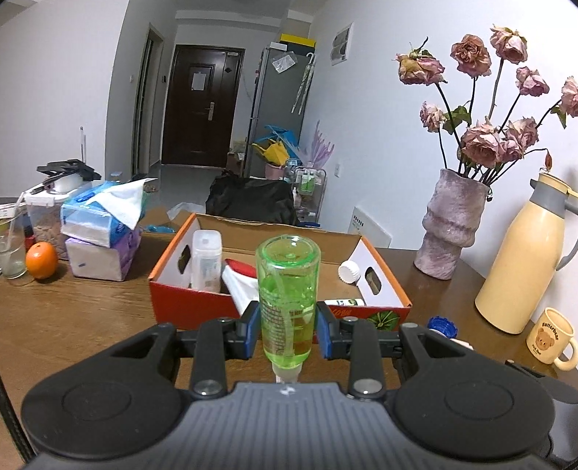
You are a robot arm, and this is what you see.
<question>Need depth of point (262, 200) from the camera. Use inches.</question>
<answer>Roughly 59.3 inches.</answer>
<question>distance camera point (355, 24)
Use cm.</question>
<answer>Roughly 155.9 centimetres.</answer>
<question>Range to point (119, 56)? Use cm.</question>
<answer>Roughly 177.5 centimetres.</answer>
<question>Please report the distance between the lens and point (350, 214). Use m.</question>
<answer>Roughly 1.613 metres.</answer>
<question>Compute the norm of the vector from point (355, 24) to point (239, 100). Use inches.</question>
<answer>Roughly 112.4 inches.</answer>
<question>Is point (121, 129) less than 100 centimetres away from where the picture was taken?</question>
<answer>No.</answer>
